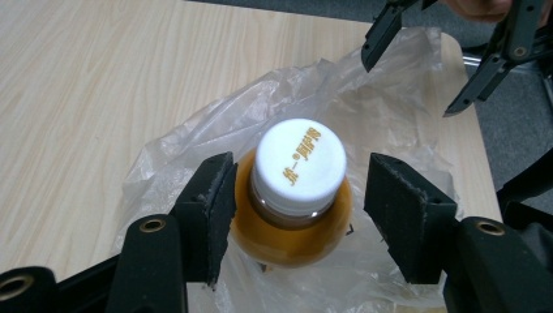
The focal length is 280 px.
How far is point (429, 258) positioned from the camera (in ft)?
0.233

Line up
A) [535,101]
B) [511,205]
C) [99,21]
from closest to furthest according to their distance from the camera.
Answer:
[99,21], [511,205], [535,101]

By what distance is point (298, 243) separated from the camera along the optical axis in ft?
0.298

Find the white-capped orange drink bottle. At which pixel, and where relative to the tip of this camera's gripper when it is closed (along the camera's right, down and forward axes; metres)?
(296, 196), offset (-0.005, 0.003, -0.043)

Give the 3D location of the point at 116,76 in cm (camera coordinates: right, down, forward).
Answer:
(-17.2, -8.6, 30.4)

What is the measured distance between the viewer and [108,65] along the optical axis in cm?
31.0

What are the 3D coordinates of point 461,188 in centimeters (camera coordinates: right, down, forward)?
(17.8, 3.1, 26.8)

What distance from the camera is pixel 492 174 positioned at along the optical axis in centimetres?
98.0

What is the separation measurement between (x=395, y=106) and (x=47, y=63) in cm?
38.1

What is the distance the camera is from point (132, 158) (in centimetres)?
26.3

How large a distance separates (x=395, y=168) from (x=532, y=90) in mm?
1504

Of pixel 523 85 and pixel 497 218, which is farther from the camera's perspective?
pixel 523 85

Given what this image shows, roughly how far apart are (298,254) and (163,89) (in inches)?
10.35

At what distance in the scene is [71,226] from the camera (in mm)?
234

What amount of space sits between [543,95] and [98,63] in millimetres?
1544

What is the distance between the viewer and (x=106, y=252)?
22.7cm

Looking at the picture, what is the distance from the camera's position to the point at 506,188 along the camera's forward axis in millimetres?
474

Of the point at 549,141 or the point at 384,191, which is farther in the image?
the point at 549,141
